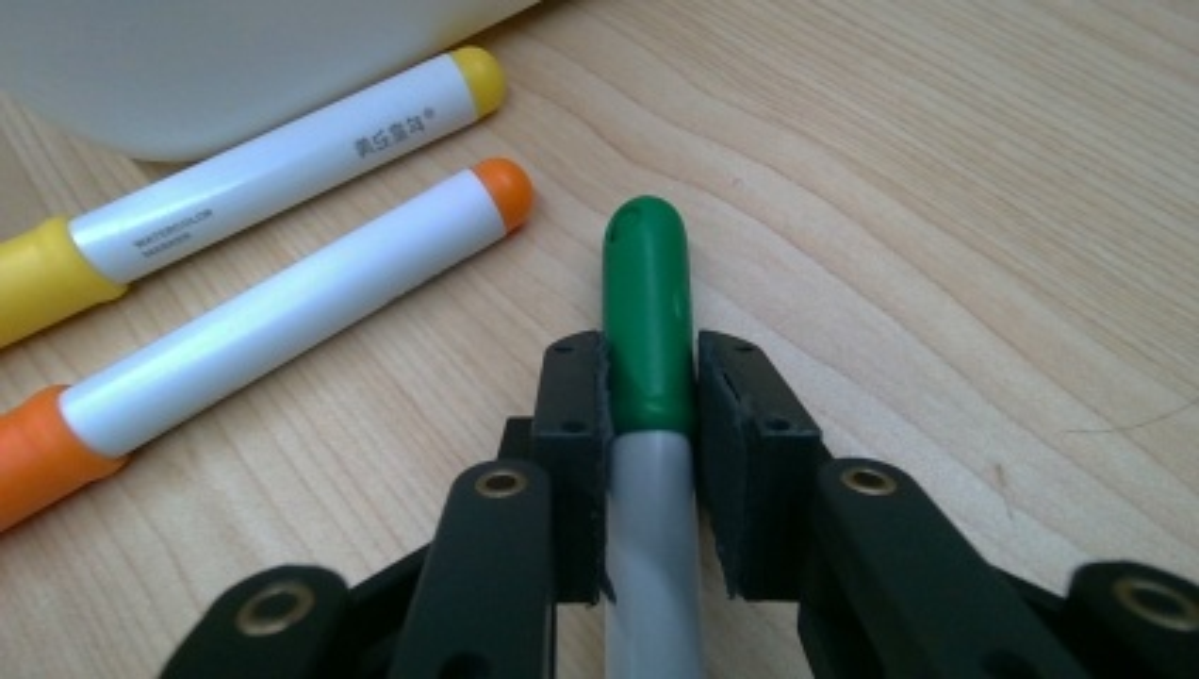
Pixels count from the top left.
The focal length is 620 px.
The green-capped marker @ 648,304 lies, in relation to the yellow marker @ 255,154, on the right side of it in the image.
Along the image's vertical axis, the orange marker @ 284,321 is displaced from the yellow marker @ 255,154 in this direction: down.
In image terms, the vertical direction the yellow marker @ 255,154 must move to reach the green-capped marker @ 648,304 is down.
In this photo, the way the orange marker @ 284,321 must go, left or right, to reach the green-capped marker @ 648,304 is right.
